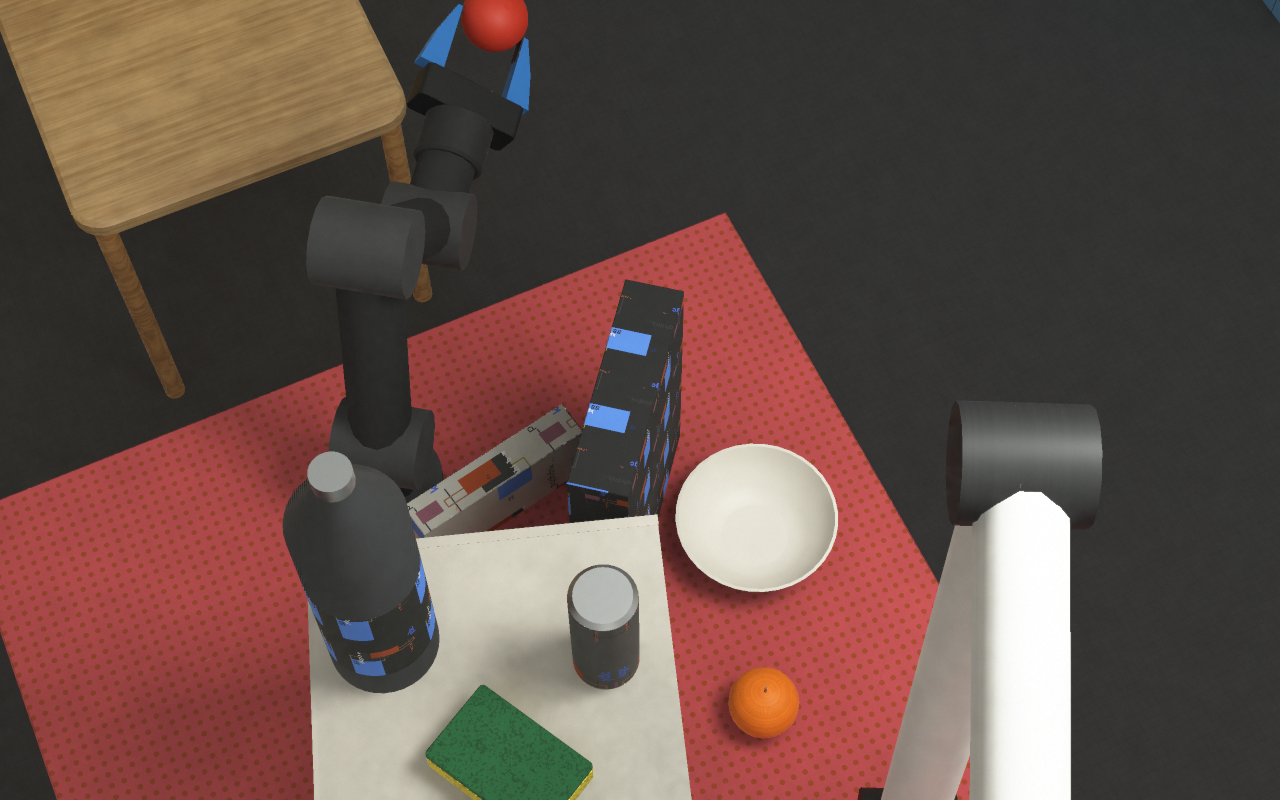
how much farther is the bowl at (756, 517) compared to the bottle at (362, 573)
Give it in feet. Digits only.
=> 1.9
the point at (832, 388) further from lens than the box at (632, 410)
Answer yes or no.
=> yes
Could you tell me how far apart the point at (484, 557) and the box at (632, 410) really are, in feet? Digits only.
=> 0.6
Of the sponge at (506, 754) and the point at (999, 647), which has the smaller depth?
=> point at (999, 647)
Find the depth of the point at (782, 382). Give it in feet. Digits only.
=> 6.8
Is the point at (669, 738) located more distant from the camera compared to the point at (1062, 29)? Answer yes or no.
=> no
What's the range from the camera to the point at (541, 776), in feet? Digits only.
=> 5.1
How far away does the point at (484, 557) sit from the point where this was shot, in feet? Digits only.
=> 5.4
